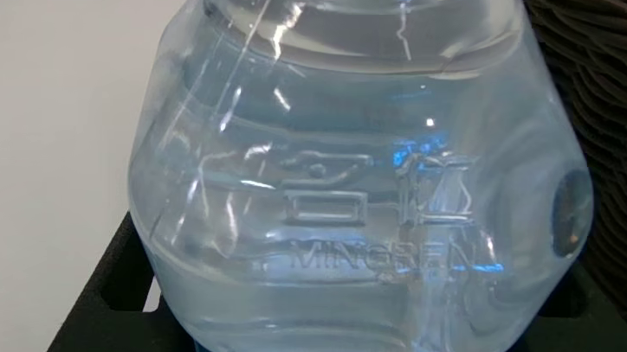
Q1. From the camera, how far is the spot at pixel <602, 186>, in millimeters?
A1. 160 mm

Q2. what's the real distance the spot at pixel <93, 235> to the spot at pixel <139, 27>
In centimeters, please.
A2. 15.2 cm

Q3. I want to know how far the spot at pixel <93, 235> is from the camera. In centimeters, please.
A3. 21.2 cm

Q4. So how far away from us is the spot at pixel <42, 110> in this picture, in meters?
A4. 0.264 m

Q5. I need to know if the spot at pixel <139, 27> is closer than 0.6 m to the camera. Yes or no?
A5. yes

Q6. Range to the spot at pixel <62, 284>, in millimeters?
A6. 196 mm

